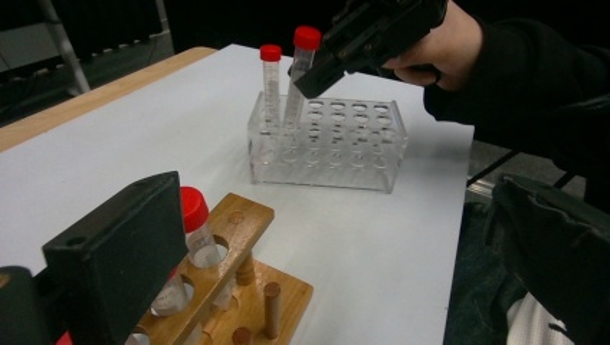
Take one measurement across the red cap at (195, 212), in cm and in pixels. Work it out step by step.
Physical span ≈ 1.9 cm
Edge pixels: (192, 187), (197, 227)
Span in the image = sqrt((197 - 192)^2 + (227 - 187)^2) = 40 px
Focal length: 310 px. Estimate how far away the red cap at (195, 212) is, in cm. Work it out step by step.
Depth = focal length * physical span / span in the image = 310 * 1.9 / 40 = 14.7 cm
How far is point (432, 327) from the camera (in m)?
0.234
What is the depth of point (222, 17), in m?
1.358
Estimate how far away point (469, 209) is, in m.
0.386
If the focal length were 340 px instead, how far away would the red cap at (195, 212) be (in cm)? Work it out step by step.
Depth = focal length * physical span / span in the image = 340 * 1.9 / 40 = 16.1 cm
